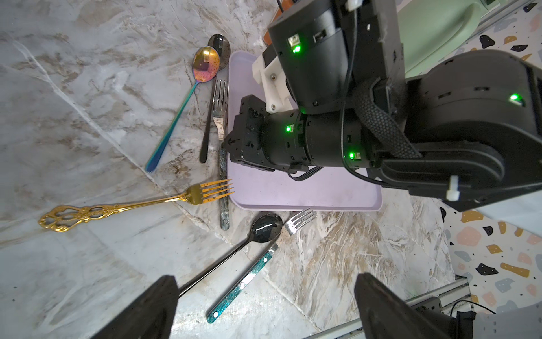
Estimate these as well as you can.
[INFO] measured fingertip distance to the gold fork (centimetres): 24.5
